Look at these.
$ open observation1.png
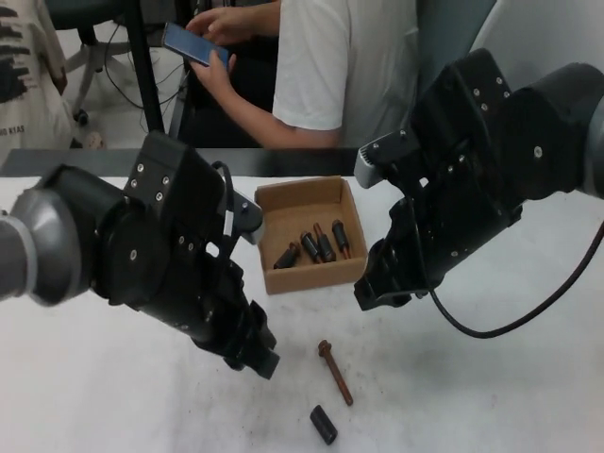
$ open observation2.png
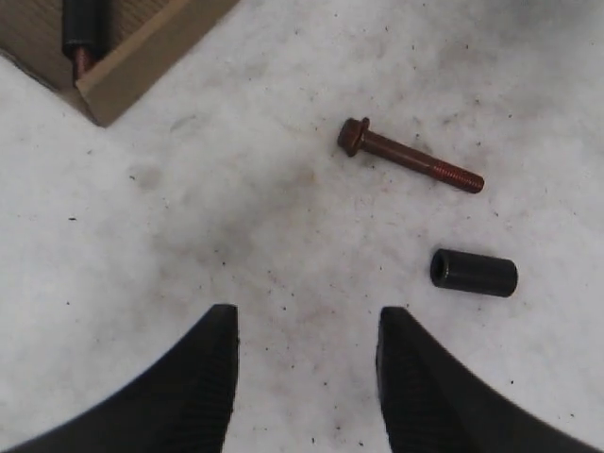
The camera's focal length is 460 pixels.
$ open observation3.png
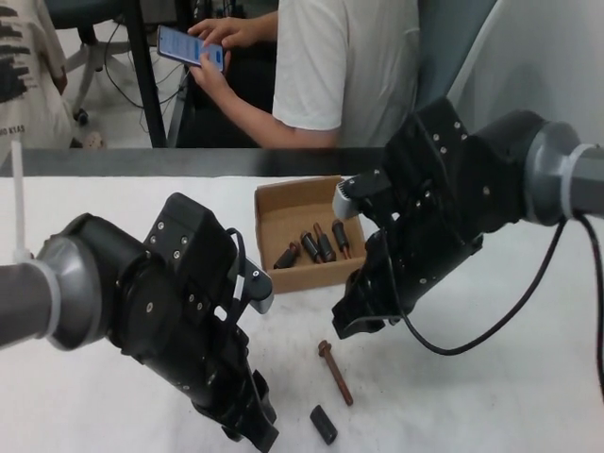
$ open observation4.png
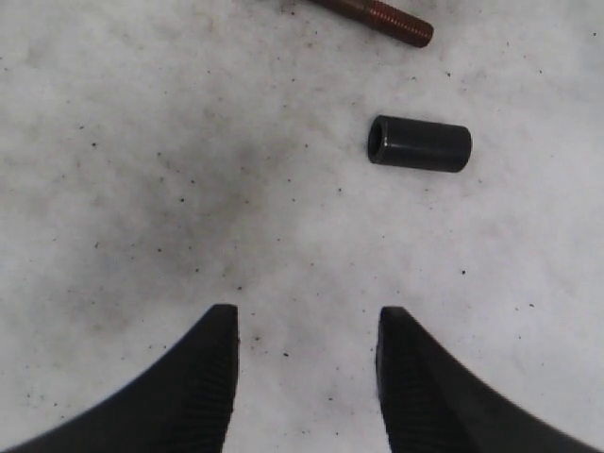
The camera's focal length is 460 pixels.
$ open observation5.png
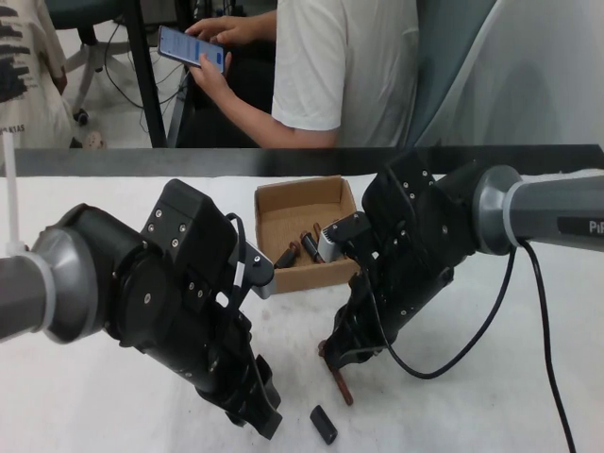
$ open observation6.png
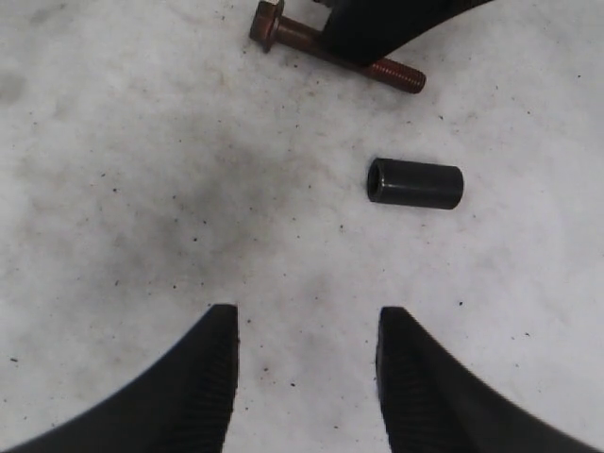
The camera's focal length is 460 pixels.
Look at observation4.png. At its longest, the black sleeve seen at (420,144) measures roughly 3.7 centimeters.
